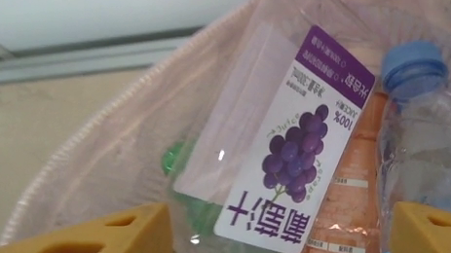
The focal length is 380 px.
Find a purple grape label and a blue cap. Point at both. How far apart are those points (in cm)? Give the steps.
Purple grape label: at (285, 172), depth ≈ 16.5 cm
Blue cap: at (415, 67), depth ≈ 18.7 cm
Difference in the image plane ≈ 7.8 cm
Depth difference = 18.7 − 16.5 = 2.2 cm
Distance = √(difference in the image plane² + depth difference²) = √(7.8² + 2.2²) = 8.1 cm
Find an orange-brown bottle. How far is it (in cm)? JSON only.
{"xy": [344, 240], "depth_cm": 17.4}
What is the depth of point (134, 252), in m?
0.073
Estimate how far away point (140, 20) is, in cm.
63.5
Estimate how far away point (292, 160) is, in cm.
16.7
